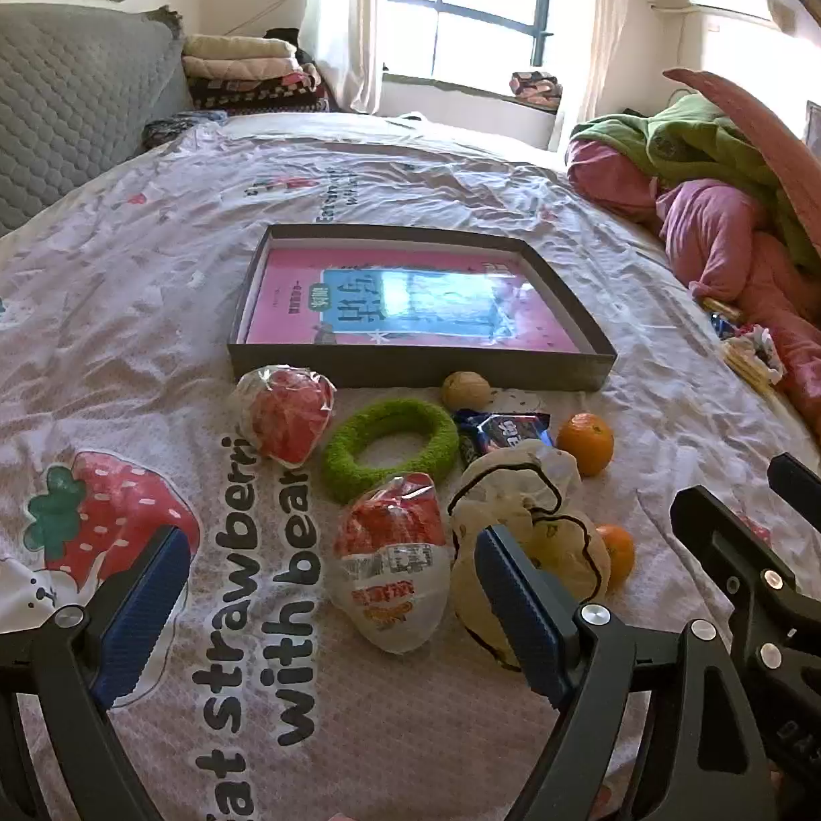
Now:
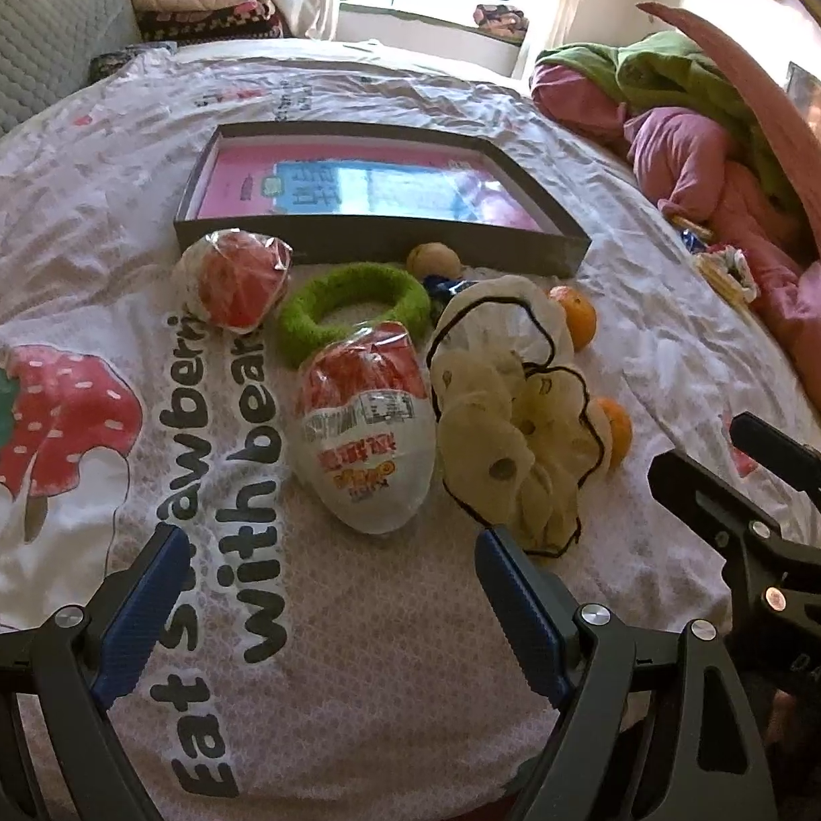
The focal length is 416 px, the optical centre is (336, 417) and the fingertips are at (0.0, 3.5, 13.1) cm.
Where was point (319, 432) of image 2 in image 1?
[352, 574]
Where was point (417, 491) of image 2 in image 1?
[431, 623]
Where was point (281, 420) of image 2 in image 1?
[321, 547]
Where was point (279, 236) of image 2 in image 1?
[325, 371]
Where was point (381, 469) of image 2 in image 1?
[401, 607]
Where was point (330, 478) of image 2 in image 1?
[359, 610]
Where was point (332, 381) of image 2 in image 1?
[366, 530]
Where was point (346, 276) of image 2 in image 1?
[385, 411]
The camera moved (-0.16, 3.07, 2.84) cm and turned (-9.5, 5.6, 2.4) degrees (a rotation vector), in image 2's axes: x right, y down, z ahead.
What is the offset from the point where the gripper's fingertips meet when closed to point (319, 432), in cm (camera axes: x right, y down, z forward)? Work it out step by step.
Same point in image 1: (352, 574)
Lens distortion: too large to triangulate
Depth by eye ≈ 13.9 cm
Right of the camera = (x - centre x) * depth / focal length = (319 - 336) * 13.9 / 416 = -0.6 cm
Down from the camera = (y - centre y) * depth / focal length = (432 - 417) * 13.9 / 416 = 0.5 cm
Offset = (right, down, depth) - fingertips = (-0.6, 0.5, 13.9) - (0.0, 3.5, 13.1) = (-0.6, -3.0, 0.8) cm
Between the fingers? no
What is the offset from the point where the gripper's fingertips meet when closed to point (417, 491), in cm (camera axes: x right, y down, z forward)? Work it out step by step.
Same point in image 1: (431, 623)
Lens distortion: too large to triangulate
Depth by eye ≈ 13.7 cm
Right of the camera = (x - centre x) * depth / focal length = (417 - 336) * 13.7 / 416 = 2.7 cm
Down from the camera = (y - centre y) * depth / focal length = (491 - 417) * 13.7 / 416 = 2.4 cm
Offset = (right, down, depth) - fingertips = (2.7, 2.4, 13.7) - (0.0, 3.5, 13.1) = (2.7, -1.1, 0.6) cm
Between the fingers? maybe
